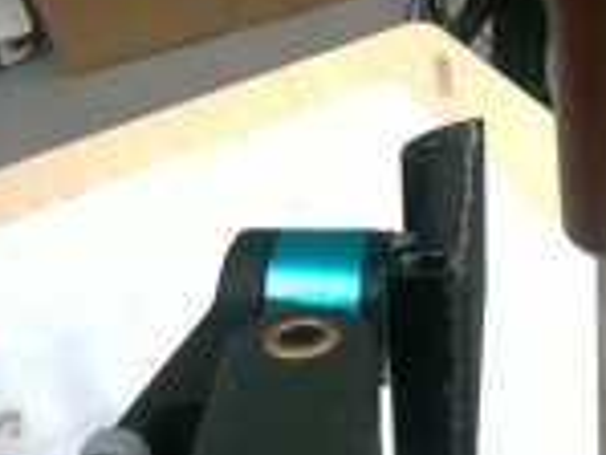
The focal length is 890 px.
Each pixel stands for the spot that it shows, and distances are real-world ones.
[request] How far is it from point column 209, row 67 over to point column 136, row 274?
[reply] 147.7 centimetres.
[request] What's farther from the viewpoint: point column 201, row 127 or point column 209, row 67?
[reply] Point column 209, row 67.
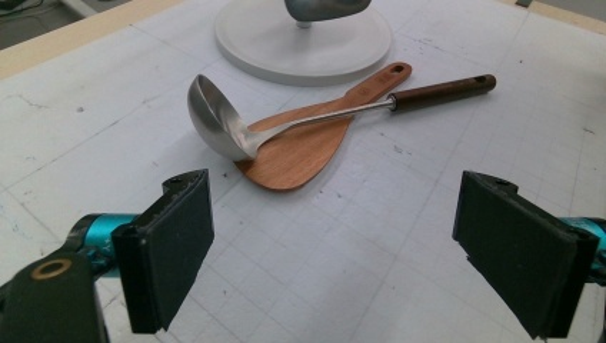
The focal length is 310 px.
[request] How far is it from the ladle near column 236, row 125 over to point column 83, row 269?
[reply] 19.5 centimetres.
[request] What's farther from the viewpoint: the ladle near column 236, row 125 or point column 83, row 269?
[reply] The ladle near column 236, row 125.
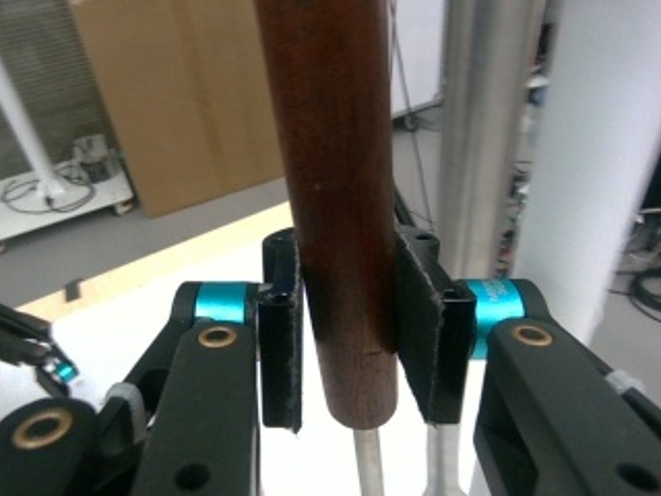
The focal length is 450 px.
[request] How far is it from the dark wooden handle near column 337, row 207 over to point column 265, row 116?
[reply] 205.6 centimetres.
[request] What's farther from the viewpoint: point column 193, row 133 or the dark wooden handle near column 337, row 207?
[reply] Point column 193, row 133.
